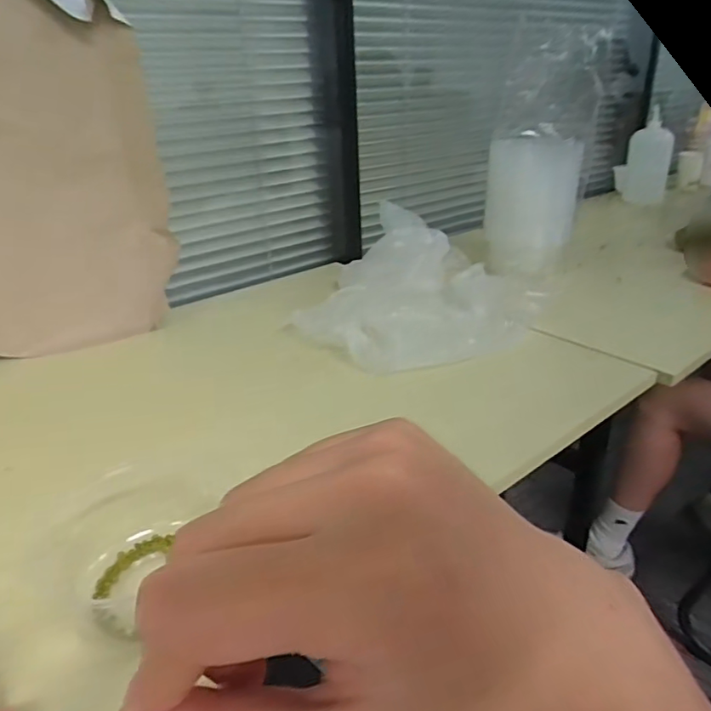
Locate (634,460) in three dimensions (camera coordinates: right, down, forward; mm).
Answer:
(589, 221, 1170)

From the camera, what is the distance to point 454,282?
0.786 metres

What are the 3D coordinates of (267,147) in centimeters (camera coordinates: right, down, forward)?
(-15.6, -36.7, 98.1)

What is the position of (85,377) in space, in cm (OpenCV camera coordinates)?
(-41.3, 3.3, 85.0)

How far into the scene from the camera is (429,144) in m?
1.054

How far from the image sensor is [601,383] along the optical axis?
60.7 centimetres

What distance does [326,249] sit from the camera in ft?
3.424

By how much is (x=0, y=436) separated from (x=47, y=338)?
188 mm

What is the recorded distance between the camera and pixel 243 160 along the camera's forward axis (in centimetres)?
96.4

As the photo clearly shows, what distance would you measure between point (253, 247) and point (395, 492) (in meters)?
0.870

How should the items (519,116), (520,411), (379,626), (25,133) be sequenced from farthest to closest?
1. (519,116)
2. (25,133)
3. (520,411)
4. (379,626)

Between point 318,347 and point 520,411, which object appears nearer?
point 520,411

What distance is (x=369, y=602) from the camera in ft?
0.352

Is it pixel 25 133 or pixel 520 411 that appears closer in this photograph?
pixel 520 411

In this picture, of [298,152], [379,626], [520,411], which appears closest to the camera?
[379,626]

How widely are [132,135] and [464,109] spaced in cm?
56.7

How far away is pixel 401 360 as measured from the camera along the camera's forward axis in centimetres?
64.6

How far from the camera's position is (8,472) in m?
0.798

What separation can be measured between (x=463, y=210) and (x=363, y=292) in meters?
0.392

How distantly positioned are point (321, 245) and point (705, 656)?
45.43 inches

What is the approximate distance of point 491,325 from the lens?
2.322 ft

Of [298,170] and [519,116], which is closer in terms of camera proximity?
[519,116]

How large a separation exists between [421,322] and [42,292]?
1.605 feet
